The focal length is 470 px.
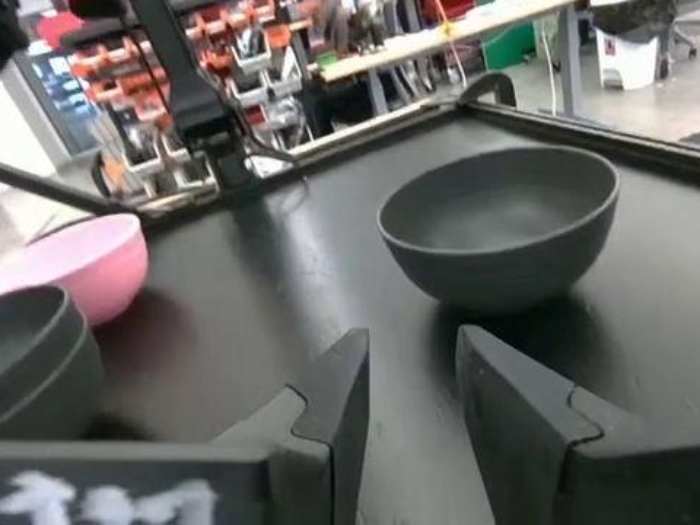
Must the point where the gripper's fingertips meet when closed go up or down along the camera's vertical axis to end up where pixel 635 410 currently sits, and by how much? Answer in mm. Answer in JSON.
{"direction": "down", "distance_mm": 55}

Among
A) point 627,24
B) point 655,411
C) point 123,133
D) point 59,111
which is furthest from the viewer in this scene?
point 59,111

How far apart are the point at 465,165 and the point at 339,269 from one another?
15.0cm

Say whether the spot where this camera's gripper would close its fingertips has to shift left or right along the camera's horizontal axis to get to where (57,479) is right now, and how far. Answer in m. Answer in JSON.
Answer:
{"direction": "left", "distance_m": 0.036}

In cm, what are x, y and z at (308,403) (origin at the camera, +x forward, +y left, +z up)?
(6.8, 0.6, -2.0)

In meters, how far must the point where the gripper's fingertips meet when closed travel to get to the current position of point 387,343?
0.23

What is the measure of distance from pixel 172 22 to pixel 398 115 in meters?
0.37

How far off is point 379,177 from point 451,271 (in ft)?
1.24

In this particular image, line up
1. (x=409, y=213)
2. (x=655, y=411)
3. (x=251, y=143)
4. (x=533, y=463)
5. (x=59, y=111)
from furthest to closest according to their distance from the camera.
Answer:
(x=59, y=111) > (x=251, y=143) > (x=409, y=213) > (x=655, y=411) > (x=533, y=463)

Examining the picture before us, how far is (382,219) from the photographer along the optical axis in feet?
1.05

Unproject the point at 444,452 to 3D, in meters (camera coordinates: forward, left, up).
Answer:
(0.241, -0.048, -0.098)

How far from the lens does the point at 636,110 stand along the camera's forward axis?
2.78 meters

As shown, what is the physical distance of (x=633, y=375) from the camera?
0.25m

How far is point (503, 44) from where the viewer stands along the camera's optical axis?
3.78 m

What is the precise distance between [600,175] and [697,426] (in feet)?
0.51

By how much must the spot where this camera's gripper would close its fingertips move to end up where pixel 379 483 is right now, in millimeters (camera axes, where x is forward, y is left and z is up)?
(128, -1, -93)

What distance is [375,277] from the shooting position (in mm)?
410

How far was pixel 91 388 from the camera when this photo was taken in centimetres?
29.2

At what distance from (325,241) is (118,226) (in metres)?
0.22

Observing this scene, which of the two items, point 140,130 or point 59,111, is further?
point 59,111

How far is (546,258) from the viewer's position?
0.802ft

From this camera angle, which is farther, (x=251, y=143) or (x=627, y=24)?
(x=627, y=24)

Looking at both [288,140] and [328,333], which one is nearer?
[328,333]

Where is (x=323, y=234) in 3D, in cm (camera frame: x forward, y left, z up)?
(52.0, 2.9, 3.1)

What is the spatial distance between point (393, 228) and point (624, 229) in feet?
0.62

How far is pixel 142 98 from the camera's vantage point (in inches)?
91.22

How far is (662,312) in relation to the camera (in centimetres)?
27.8
